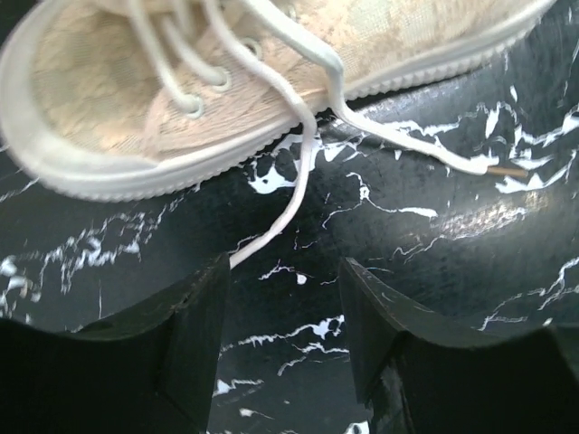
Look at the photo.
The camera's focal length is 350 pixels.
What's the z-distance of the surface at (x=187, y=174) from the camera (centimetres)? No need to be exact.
Roughly 16 cm

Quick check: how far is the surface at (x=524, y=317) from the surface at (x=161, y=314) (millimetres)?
Roughly 189 mm

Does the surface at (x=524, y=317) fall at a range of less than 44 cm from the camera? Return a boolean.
True

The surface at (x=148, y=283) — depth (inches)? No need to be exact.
Roughly 8 in

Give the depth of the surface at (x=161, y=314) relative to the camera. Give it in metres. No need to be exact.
Roughly 0.08 m

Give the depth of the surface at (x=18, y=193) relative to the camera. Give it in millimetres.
Roughly 201 mm

